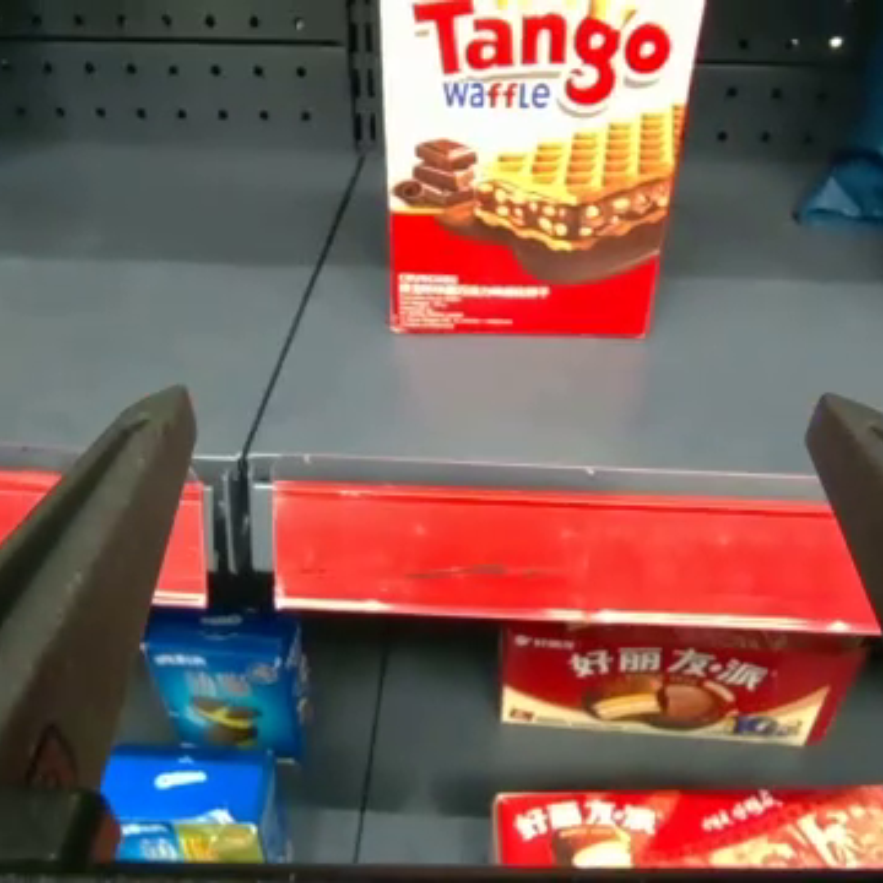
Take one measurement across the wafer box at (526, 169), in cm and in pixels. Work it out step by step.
Real span ≈ 10.8 cm
Endpoints: (386, 169), (678, 169)
Apparent span = 678 − 386 = 292 px
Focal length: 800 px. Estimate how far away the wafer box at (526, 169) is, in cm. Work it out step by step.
Distance = focal length × real span / apparent span = 800 × 10.8 / 292 = 29.6 cm
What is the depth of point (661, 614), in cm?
26.4
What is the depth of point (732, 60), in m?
0.470
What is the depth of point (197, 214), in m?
0.413
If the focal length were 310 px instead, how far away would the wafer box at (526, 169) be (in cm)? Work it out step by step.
Distance = focal length × real span / apparent span = 310 × 10.8 / 292 = 11.5 cm
